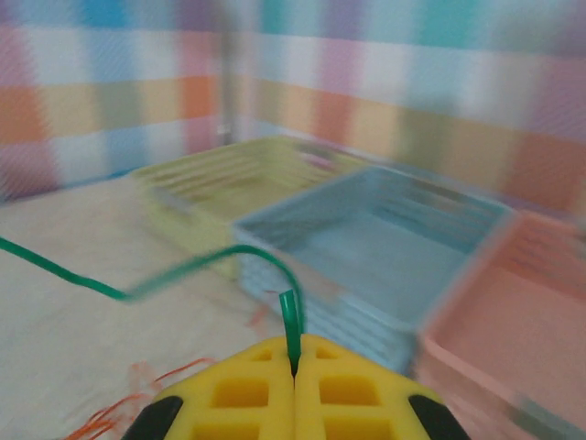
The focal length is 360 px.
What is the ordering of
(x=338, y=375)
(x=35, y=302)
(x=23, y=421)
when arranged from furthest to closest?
(x=35, y=302) → (x=23, y=421) → (x=338, y=375)

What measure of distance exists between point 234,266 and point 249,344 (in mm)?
94

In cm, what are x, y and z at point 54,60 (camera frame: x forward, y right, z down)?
(58.8, -38.7, -26.4)

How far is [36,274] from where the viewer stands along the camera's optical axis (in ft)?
1.354

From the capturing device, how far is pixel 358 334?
28.9 centimetres

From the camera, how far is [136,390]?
0.957 ft

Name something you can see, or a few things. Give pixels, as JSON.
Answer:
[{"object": "green cable", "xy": [183, 272]}, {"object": "orange cable", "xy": [114, 414]}]

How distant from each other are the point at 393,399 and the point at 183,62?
811mm

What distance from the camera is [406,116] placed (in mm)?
562

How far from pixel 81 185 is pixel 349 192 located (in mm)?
519

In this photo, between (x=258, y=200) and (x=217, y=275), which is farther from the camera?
(x=258, y=200)

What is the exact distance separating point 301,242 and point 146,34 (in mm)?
517

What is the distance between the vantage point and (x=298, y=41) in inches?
26.17

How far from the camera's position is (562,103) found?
0.422 metres

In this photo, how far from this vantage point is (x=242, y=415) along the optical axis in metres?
0.059

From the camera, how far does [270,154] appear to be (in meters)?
0.673

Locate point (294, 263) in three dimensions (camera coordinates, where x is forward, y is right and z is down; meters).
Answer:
(0.313, 0.005, 0.037)

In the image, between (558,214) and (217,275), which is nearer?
(217,275)
